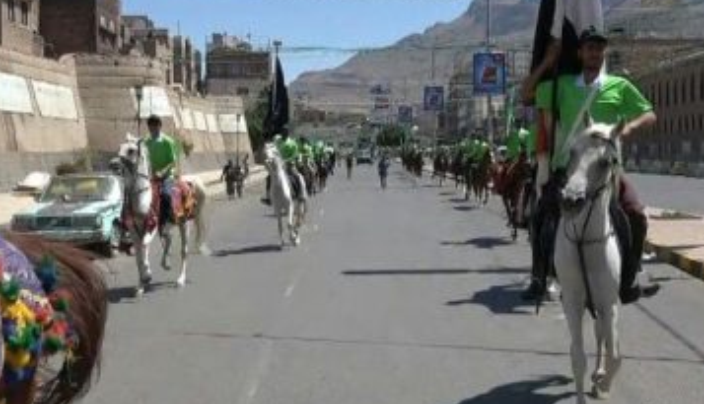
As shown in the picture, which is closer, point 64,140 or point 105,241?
point 105,241

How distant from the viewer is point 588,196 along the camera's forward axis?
7.48m

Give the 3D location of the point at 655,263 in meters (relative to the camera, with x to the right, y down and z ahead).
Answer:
(4.61, 0.93, 18.41)

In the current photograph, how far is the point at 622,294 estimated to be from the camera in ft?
26.9

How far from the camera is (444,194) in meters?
46.7

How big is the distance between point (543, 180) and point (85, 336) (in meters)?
6.01

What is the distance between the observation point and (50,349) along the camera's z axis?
4478mm

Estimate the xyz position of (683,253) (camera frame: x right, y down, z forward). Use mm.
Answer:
(4905, 756, 17951)

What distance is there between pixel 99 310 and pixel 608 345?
3882 millimetres

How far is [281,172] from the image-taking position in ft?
70.1

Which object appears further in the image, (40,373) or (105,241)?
(105,241)

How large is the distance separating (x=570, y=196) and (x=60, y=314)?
11.7 feet

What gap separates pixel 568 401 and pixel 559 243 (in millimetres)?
1143

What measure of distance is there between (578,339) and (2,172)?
3523 centimetres

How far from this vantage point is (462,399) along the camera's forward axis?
8.21 m

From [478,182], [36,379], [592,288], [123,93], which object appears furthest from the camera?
[123,93]

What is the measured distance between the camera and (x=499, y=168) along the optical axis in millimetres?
27054

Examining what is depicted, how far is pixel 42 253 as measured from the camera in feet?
15.6

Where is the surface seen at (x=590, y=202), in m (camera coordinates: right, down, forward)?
(1.51, 0.00, 7.62)

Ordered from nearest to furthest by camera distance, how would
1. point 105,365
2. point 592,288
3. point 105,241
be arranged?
point 592,288
point 105,365
point 105,241

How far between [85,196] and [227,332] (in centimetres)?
881

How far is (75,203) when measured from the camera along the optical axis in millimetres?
18948

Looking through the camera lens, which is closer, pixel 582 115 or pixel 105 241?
pixel 582 115
